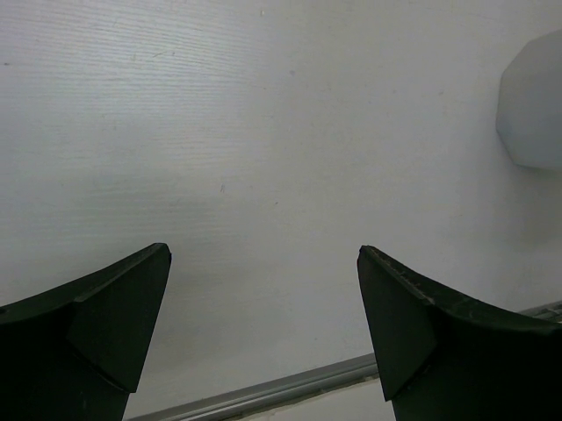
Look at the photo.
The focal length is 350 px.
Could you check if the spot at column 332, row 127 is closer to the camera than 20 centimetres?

no

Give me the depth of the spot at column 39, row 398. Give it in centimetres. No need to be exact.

7 centimetres

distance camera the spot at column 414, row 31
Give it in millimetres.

352 millimetres

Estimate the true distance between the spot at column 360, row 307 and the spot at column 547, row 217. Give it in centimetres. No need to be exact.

33 centimetres

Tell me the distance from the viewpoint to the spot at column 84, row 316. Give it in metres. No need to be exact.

0.08 metres

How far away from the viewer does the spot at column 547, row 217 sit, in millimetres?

494 millimetres

